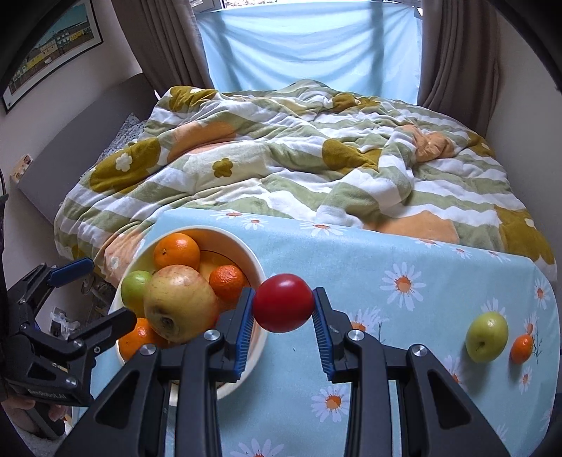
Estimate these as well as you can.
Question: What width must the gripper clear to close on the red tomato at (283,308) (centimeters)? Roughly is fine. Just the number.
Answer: 3

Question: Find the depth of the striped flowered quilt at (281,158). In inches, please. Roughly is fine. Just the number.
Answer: 23

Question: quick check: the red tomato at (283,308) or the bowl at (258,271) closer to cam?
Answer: red tomato

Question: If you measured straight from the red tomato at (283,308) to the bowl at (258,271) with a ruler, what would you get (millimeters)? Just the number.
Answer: 103

